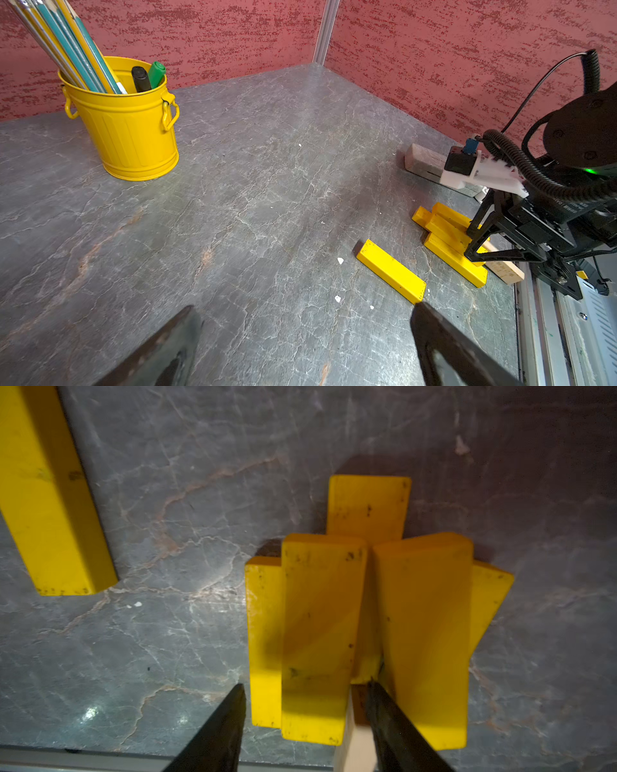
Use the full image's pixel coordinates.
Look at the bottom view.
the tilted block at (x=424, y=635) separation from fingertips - 2 inches
